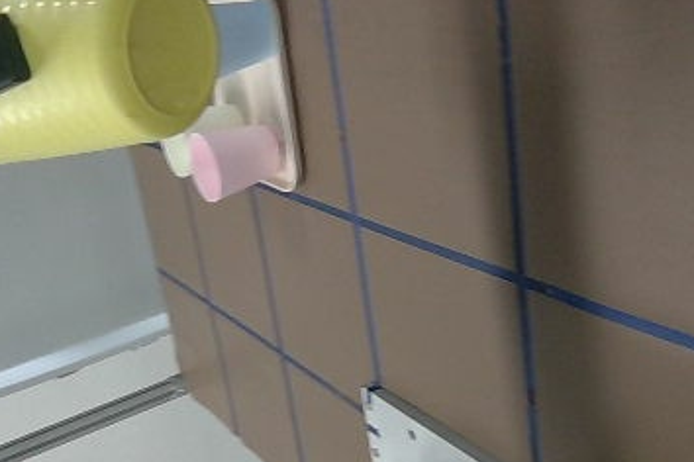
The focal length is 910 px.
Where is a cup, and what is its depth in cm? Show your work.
Pixel: (234, 157)
Edges: (193, 167), (281, 156)
Apparent span = sqrt((281 - 193)^2 + (167 - 156)^2) = 89 px
Physical span ≈ 9.5 cm
Depth = focal length * physical span / apparent span = 910 * 9.5 / 89 = 97.1 cm
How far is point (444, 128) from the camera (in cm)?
72.4
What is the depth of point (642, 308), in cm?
59.9
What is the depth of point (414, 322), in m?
0.87
